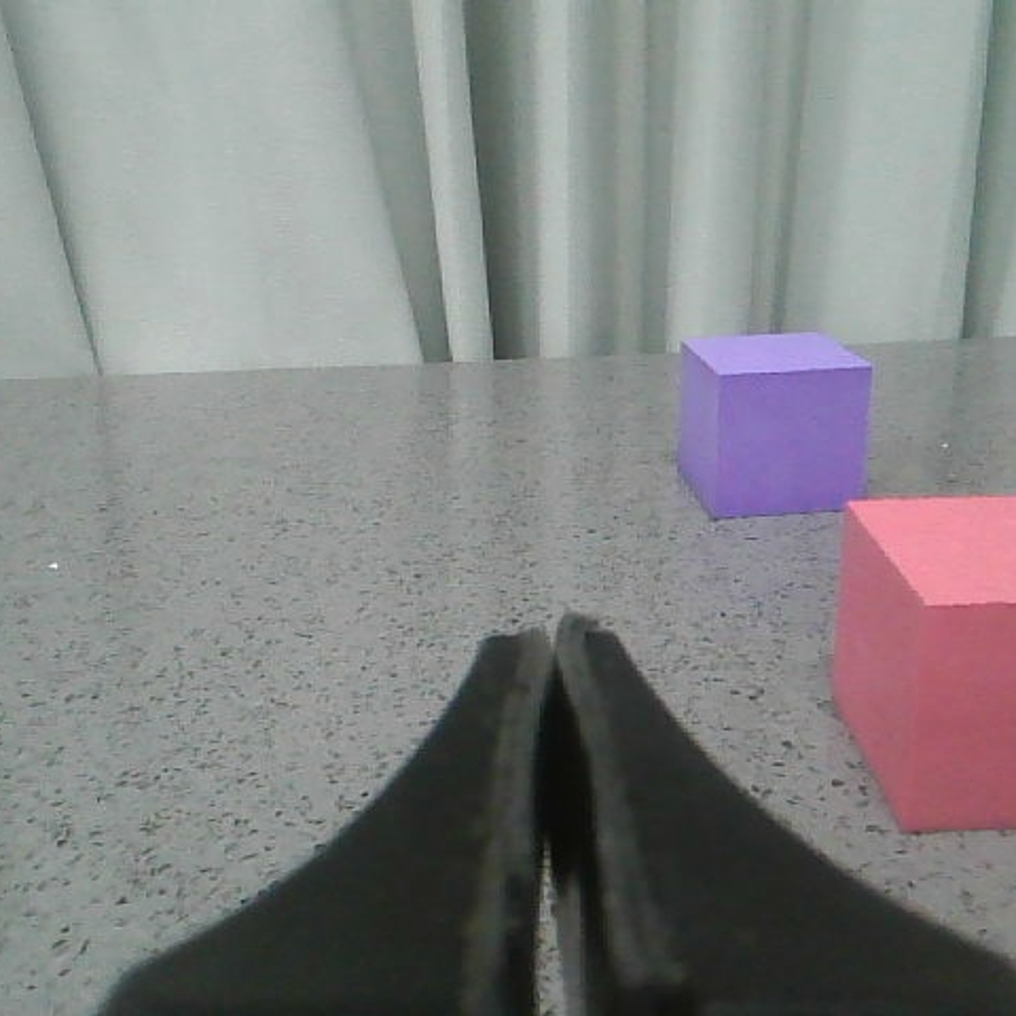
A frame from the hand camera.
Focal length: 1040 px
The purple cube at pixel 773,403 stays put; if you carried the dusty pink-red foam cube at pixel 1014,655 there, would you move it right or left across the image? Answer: left
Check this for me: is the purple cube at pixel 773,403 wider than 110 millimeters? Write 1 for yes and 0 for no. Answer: 0
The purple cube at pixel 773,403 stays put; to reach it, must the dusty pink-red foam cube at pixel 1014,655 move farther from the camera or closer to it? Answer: farther
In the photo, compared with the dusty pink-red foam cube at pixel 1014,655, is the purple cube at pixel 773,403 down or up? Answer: up
